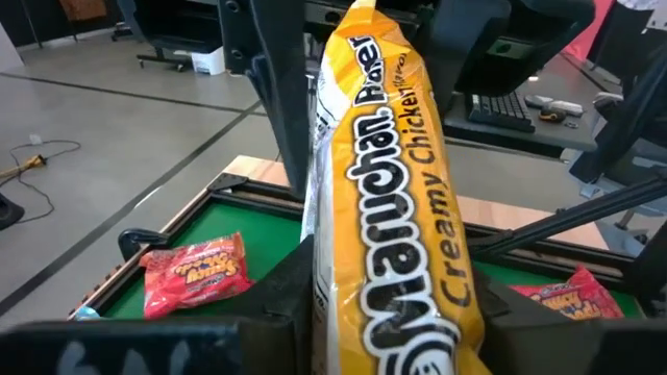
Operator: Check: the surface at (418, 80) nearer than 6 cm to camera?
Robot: no
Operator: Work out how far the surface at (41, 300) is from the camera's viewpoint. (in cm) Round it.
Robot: 146 cm
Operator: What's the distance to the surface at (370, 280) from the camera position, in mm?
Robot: 65 mm
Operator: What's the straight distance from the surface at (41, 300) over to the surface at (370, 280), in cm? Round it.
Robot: 196 cm
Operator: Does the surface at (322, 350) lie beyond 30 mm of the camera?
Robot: yes
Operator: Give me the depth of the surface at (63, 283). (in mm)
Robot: 1534 mm
